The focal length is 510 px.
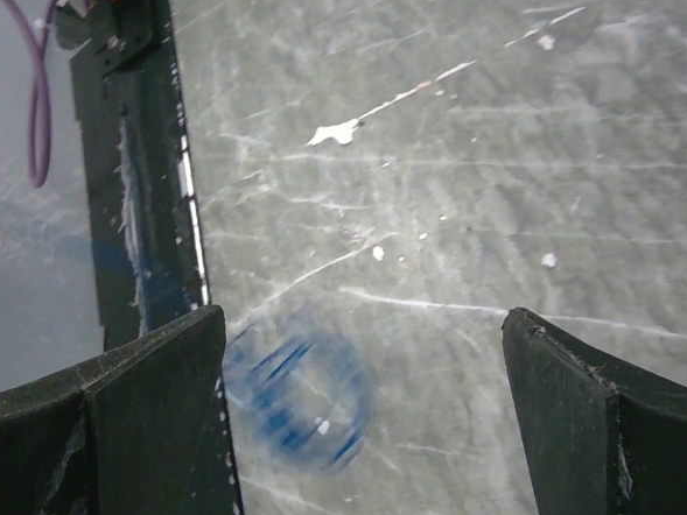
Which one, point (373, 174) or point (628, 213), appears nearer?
point (628, 213)

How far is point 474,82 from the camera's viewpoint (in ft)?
0.888

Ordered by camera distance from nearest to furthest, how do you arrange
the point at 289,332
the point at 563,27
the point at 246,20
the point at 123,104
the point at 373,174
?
1. the point at 563,27
2. the point at 373,174
3. the point at 289,332
4. the point at 246,20
5. the point at 123,104

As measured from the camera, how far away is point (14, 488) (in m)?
0.068

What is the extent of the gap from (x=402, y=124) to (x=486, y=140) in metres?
0.053

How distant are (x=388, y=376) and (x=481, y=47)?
7.42 inches

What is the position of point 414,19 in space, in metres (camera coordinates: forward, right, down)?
(0.295, 0.042, -0.141)

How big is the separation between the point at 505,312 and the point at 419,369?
5.7 centimetres

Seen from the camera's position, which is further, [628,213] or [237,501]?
[237,501]

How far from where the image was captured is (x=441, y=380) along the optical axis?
264mm

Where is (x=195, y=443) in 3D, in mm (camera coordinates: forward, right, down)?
(130, -37, 47)

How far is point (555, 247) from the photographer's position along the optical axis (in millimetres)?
239

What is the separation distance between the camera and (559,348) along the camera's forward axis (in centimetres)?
10.2

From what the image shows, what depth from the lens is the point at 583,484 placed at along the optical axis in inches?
3.44

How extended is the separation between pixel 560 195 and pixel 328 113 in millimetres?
154

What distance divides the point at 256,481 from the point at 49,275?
27.9 cm

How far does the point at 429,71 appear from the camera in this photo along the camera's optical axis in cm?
28.6

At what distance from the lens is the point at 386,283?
287mm

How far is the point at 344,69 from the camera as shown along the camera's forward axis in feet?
1.045

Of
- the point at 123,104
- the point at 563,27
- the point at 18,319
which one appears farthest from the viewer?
the point at 18,319

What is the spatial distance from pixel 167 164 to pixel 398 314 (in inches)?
8.94

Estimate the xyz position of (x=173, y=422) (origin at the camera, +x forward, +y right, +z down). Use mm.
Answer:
(116, -38, 37)

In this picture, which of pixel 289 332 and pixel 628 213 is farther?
pixel 289 332
